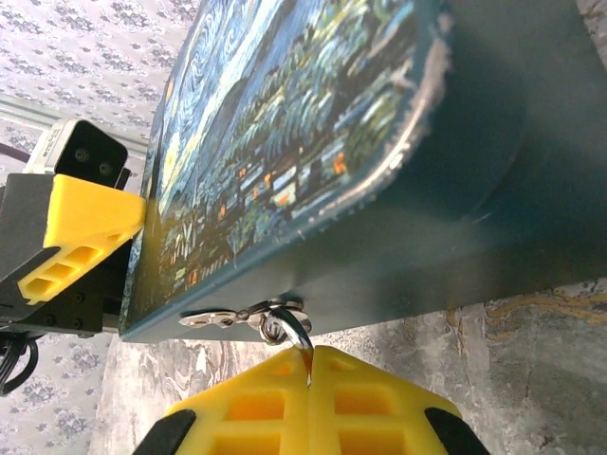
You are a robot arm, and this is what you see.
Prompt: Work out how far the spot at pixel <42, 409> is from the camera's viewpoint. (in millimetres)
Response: 664mm

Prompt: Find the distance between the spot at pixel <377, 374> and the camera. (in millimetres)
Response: 76mm

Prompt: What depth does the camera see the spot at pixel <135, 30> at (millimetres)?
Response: 545mm

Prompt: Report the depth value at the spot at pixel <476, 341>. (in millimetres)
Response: 102mm

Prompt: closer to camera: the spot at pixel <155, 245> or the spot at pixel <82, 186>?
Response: the spot at pixel <155, 245>

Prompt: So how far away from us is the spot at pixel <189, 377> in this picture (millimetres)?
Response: 291mm

